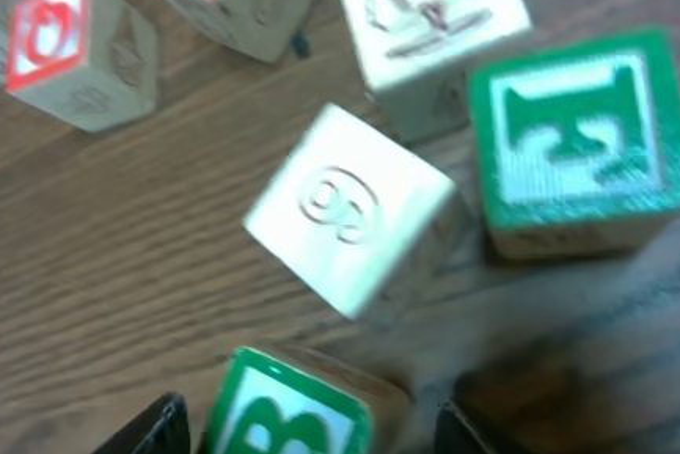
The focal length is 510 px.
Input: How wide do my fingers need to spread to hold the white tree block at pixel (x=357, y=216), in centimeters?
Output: 3.7 cm
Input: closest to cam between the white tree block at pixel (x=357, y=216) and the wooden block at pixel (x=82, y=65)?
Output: I'd say the white tree block.
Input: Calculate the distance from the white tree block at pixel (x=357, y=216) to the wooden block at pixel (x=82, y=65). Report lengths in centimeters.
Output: Somewhere around 8.9 cm.
